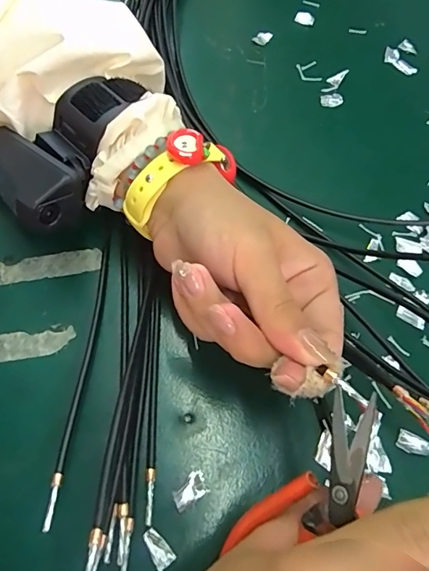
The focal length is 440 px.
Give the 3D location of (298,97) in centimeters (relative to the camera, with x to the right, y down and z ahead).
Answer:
(6.4, -14.4, 32.4)

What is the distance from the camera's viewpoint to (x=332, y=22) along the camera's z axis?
0.361m

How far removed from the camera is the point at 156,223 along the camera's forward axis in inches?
8.63

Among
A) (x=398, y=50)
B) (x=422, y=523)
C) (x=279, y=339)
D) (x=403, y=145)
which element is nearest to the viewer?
(x=422, y=523)

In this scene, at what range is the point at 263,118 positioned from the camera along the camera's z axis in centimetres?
31.5

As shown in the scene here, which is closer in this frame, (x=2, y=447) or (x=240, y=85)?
(x=2, y=447)

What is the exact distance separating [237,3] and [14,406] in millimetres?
420

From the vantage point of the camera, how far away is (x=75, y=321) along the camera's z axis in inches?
9.63

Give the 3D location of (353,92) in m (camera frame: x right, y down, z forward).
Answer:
(0.107, -0.149, 0.329)

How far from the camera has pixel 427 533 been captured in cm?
14.0

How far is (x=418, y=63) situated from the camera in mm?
349

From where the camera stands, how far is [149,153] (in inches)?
8.38

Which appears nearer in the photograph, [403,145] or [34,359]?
[34,359]

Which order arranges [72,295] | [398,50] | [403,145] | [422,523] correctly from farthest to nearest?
[398,50] > [403,145] > [72,295] > [422,523]

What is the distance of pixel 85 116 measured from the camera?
218 millimetres

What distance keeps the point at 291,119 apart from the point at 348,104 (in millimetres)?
46

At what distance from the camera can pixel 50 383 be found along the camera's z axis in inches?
9.14

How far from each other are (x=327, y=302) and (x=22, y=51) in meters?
0.197

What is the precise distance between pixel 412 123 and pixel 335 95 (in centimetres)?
6.0

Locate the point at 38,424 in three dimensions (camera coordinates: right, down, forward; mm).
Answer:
(-86, 67, 224)

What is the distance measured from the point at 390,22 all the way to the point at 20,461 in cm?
42.1

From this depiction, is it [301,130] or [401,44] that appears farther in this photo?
[401,44]

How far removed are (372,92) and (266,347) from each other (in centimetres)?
25.5
